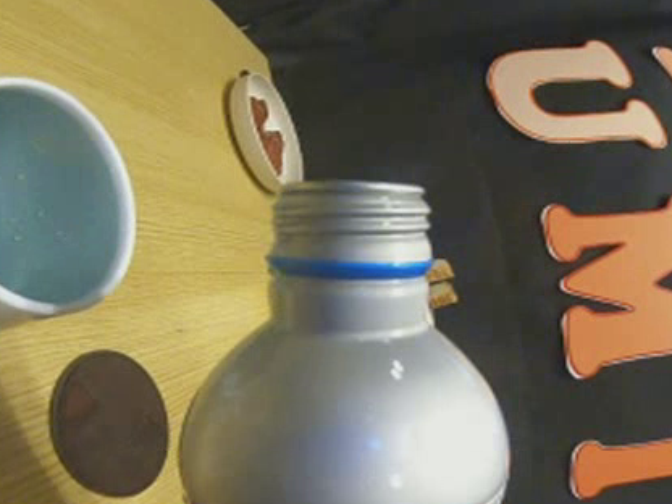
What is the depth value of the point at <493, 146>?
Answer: It's roughly 35.8 in from the lens.
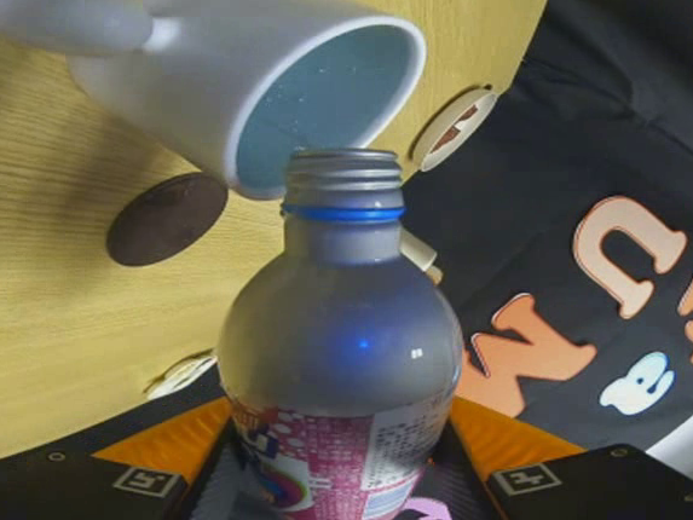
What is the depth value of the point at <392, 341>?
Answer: It's roughly 3.5 in from the lens.
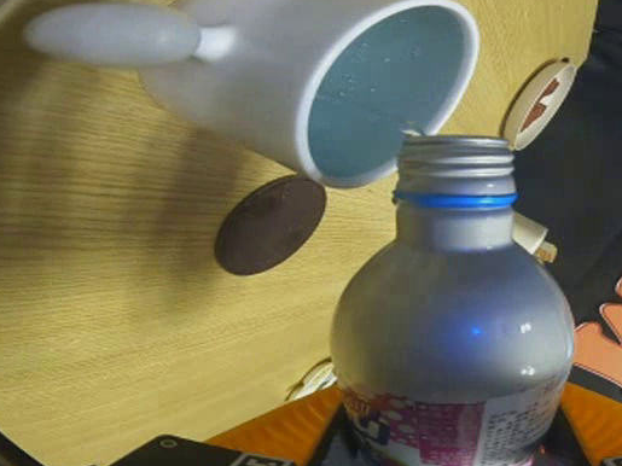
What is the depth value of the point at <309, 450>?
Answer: It's roughly 3.7 in from the lens.
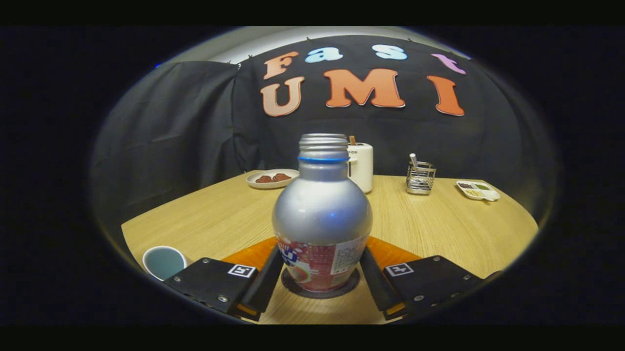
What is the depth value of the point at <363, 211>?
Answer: It's roughly 3.7 in from the lens.
